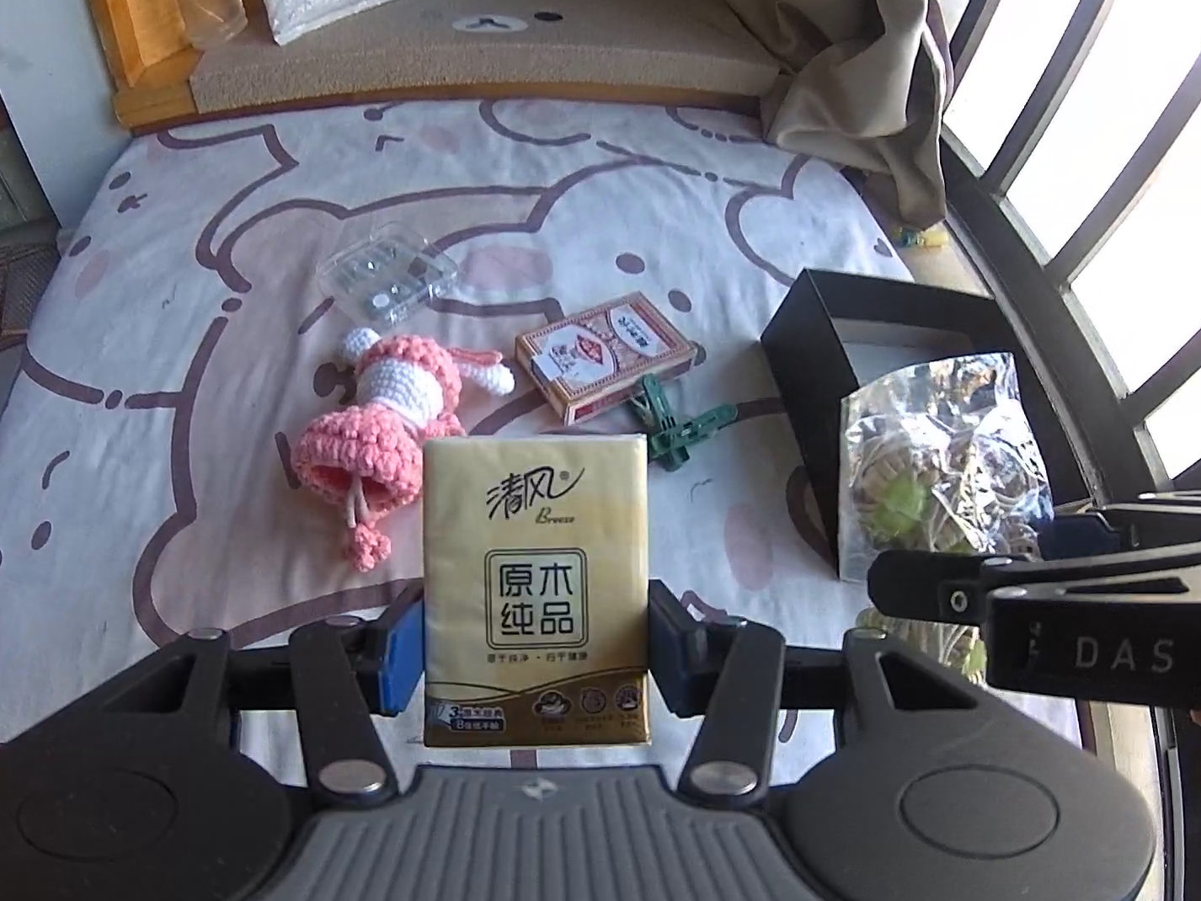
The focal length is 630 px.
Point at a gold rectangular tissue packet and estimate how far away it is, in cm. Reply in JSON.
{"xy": [531, 526], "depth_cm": 13.6}
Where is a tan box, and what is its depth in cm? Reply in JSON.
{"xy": [592, 359], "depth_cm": 34.8}
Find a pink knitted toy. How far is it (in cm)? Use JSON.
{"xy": [359, 458], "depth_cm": 26.0}
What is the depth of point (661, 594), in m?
0.137
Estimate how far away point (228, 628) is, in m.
0.276
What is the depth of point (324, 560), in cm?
29.9
